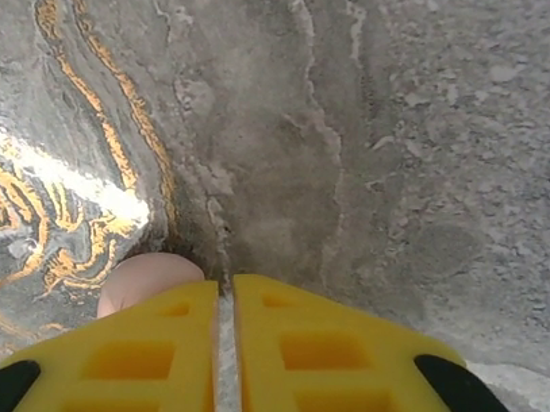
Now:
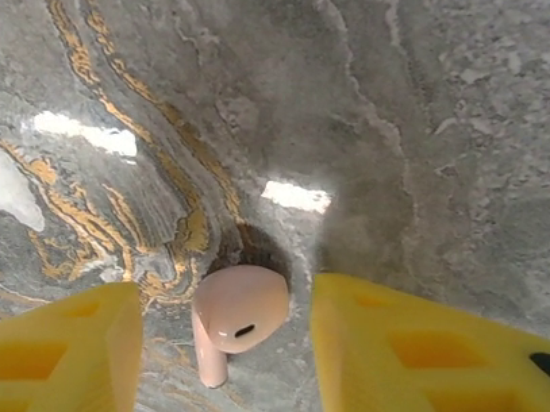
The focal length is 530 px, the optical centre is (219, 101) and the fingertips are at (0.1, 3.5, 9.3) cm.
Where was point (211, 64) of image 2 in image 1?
[179, 42]
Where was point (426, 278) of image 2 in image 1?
[337, 291]
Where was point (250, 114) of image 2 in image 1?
[206, 99]
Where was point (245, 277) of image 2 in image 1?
[165, 264]
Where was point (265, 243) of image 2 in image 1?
[190, 234]
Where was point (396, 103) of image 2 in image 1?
[344, 113]
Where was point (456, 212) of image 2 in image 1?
[376, 228]
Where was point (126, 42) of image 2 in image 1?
[99, 4]
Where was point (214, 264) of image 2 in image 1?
[133, 249]
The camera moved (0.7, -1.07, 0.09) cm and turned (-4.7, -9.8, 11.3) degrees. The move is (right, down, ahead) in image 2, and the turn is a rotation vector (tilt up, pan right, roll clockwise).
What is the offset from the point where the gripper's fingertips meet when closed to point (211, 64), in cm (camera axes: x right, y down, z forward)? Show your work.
Same point in image 1: (179, 42)
Lens distortion: small
With the camera's turn undone = (179, 42) rotated by (4.7, 9.8, -11.3) degrees = (254, -2)
Disparity in y = -2 − 64 = -66 px
Pixels from centre = -2 − 101 = -103 px
Depth = (focal length × move down − pixels from centre × move ahead) ÷ disparity = (530 × (-1.07) − (-103) × 0.09) ÷ (-66) = (-567.1 − (-9.27)) ÷ (-66) = -557.83 ÷ (-66) = 8.5 cm
Right of the camera = (x − centre x) × depth ÷ focal length = (211 − 219) × 8.5 ÷ 530 = -0.1 cm
Down from the camera = (y − centre y) × depth ÷ focal length = (64 − 101) × 8.5 ÷ 530 = -0.6 cm
Offset = (right, down, depth) − fingertips = (-0.1, -0.6, 8.5) − (0.1, 3.5, 9.3) = (-0.2, -4.1, -0.8) cm
Between the fingers? no
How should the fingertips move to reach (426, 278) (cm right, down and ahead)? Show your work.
Same point in image 1: (337, 291)
Lens distortion: small
With the camera's turn undone = (337, 291) rotated by (4.7, 9.8, -11.3) degrees = (465, 217)
Disparity in y = 217 − 278 = -61 px
Pixels from centre = 217 − 101 = 116 px
Depth = (focal length × move down − pixels from centre × move ahead) ÷ disparity = (530 × (-1.07) − 116 × 0.09) ÷ (-61) = (-567.1 − 10.44) ÷ (-61) = -577.54 ÷ (-61) = 9.5 cm
Right of the camera = (x − centre x) × depth ÷ focal length = (426 − 219) × 9.5 ÷ 530 = 3.7 cm
Down from the camera = (y − centre y) × depth ÷ focal length = (278 − 101) × 9.5 ÷ 530 = 3.2 cm
Offset = (right, down, depth) − fingertips = (3.7, 3.2, 9.5) − (0.1, 3.5, 9.3) = (3.6, -0.3, 0.2) cm
Between the fingers? maybe
